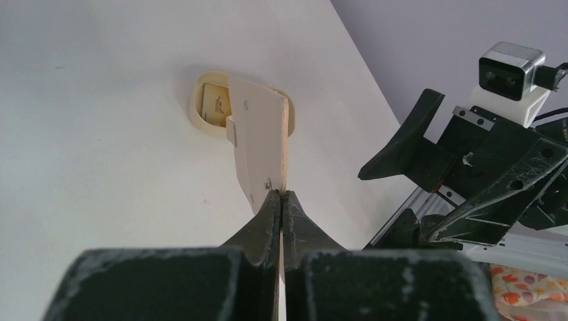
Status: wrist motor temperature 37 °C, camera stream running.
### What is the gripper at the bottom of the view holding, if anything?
A thin, flat, pale piece

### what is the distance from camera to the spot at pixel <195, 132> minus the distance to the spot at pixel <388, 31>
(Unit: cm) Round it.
-27

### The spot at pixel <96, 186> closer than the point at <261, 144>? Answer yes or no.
no

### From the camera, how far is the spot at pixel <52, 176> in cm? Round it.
36

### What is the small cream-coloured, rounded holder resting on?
A pale white tabletop

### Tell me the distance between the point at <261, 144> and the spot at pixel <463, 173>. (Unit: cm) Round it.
24

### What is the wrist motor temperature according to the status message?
The wrist motor temperature is 37 °C.

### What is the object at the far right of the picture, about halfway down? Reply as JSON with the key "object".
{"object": "black robot gripper or arm with a pale grey part"}

